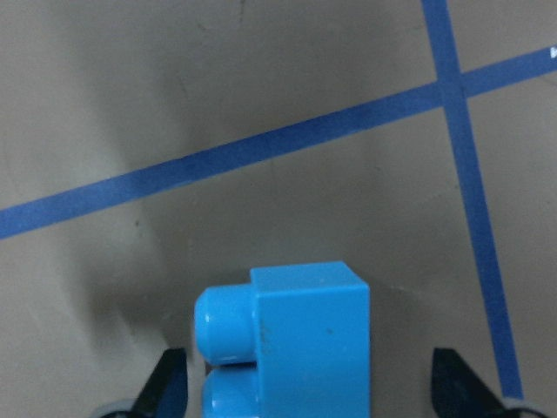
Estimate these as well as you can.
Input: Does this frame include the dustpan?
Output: nope
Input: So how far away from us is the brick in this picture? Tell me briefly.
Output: The depth is 13.3 cm.
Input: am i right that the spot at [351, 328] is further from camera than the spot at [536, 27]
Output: nope
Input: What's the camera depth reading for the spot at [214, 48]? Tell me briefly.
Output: Roughly 14.5 cm.
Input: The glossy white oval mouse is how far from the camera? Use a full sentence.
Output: I'd need a view that shows the glossy white oval mouse, and this one doesn't.
